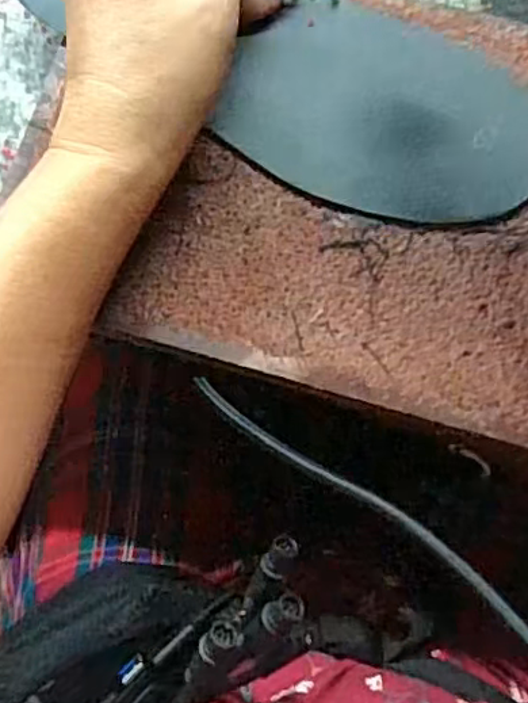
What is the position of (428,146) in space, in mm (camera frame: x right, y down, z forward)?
(68, -84, 313)

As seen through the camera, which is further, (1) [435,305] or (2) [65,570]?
(2) [65,570]

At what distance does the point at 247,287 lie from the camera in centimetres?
30.2

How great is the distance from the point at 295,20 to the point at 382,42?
0.038 m

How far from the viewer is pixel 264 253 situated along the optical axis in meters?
0.305

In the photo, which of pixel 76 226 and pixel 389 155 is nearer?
pixel 76 226

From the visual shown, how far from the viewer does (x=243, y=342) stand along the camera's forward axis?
0.298 meters

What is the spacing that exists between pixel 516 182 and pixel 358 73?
0.079m

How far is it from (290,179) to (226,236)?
36mm

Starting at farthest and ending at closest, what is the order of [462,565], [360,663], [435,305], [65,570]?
[65,570], [360,663], [435,305], [462,565]

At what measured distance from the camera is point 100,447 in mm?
518

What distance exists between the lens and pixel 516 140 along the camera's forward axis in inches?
12.29

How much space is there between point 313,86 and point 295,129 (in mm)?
21

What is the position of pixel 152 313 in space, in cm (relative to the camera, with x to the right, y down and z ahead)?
(-4.4, -1.5, 29.8)

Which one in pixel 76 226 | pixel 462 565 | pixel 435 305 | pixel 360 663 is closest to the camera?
pixel 462 565

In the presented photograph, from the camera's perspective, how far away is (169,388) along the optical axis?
1.716ft

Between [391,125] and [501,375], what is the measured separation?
0.364ft

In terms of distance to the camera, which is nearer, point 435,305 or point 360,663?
point 435,305

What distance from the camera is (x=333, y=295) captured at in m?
0.303

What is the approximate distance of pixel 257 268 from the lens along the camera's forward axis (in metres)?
0.304

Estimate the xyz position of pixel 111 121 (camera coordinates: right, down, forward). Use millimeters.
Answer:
(-51, -77, 251)

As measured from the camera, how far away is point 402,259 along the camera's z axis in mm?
307

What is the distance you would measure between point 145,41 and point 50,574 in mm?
349
